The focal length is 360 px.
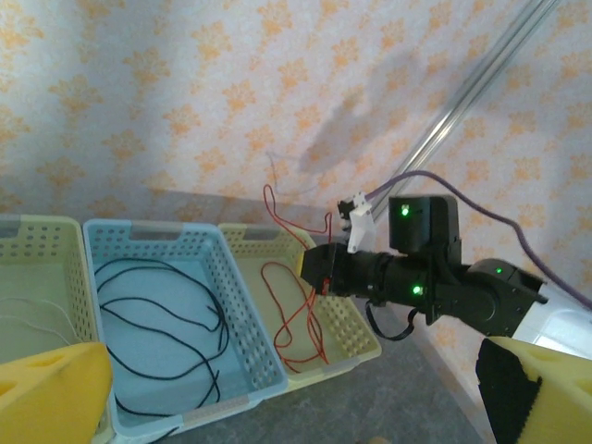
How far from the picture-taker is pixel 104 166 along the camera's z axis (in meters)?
0.55

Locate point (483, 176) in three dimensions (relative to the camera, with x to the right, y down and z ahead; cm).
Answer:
(40.9, -9.9, 77.1)

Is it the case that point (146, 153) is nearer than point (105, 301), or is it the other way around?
point (105, 301)

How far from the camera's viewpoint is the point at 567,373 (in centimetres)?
7.1

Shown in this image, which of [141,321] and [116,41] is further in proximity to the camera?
[141,321]

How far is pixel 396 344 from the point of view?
0.77 meters

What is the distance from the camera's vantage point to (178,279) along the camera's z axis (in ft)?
1.97

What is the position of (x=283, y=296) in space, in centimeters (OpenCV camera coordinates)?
(-1.5, 14.1, 69.8)

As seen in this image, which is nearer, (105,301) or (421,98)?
(105,301)

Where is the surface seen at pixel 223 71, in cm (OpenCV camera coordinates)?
(-9.9, -21.9, 52.4)

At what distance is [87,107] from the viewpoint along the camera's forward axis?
475 millimetres

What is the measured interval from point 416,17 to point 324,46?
176mm

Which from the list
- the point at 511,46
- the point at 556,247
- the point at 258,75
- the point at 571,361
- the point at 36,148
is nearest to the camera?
the point at 571,361

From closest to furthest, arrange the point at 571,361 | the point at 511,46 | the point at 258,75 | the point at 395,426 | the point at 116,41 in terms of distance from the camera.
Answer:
the point at 571,361
the point at 116,41
the point at 258,75
the point at 395,426
the point at 511,46

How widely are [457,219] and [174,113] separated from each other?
0.41 metres

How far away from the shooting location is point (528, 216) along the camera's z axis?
27.74 inches

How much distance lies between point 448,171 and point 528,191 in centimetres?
17.2

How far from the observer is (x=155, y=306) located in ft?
1.78

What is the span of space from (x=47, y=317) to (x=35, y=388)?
0.47 metres

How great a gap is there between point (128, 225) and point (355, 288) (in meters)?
0.34

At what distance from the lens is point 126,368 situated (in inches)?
17.76

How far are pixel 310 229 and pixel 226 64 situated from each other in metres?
0.49

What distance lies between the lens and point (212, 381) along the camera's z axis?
0.50 meters
